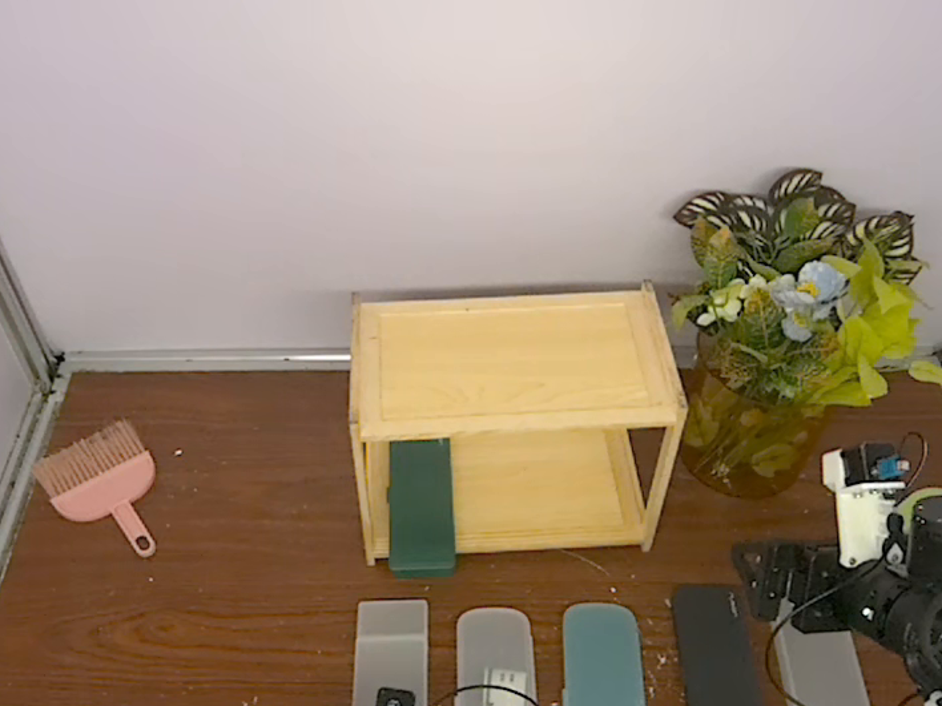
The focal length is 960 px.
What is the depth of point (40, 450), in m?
1.18
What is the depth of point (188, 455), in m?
1.15
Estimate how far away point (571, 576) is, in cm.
103.1
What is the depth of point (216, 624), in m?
1.00
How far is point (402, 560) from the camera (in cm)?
99.5
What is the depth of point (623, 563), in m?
1.04
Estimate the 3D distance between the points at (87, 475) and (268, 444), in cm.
21.5
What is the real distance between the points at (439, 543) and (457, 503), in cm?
7.6
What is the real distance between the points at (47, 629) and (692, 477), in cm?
72.5
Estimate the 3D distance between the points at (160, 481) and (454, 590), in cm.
37.3
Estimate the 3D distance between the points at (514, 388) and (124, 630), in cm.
47.3
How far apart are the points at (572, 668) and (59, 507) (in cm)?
59.7
